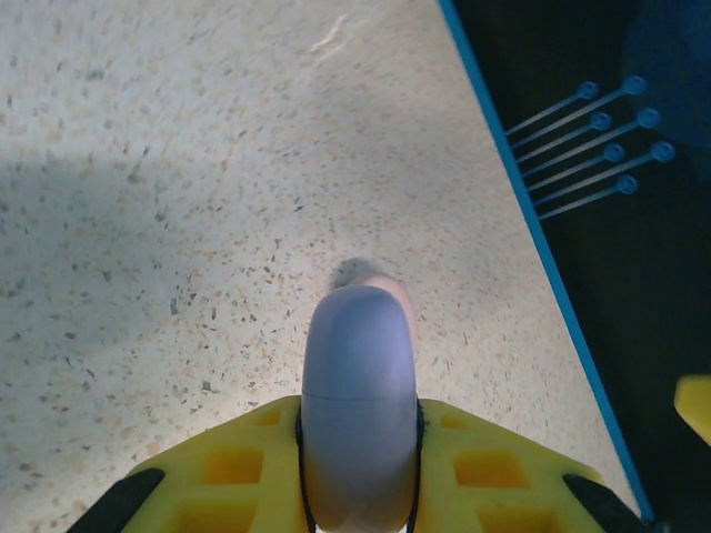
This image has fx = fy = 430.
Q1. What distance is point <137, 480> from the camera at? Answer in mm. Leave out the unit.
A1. 64

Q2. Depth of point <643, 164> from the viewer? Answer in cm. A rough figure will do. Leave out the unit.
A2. 44

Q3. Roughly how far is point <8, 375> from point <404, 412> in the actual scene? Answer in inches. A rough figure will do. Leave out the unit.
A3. 5

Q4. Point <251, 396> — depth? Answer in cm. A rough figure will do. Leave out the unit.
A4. 17

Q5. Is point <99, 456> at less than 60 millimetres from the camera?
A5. No

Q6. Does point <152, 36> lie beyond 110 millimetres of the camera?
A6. Yes

